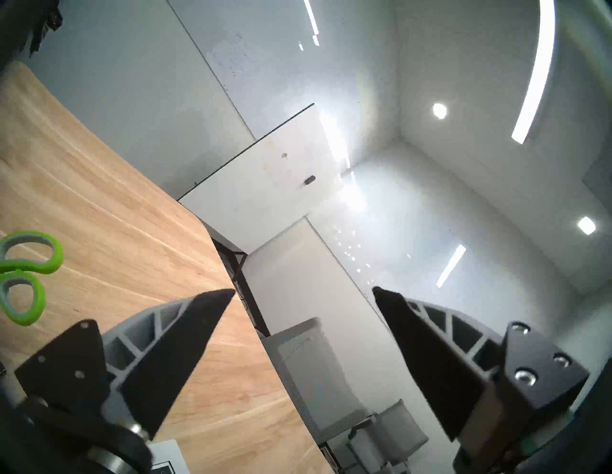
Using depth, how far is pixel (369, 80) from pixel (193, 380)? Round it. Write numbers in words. two hundred ninety centimetres
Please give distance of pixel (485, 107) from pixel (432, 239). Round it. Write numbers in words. one hundred thirty-six centimetres
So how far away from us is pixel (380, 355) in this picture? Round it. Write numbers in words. two hundred four centimetres
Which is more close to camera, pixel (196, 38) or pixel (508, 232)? pixel (196, 38)
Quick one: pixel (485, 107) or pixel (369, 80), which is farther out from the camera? pixel (369, 80)
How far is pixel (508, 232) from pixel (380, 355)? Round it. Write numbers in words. one hundred eighty-six centimetres
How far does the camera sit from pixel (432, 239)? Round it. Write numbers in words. two hundred forty centimetres
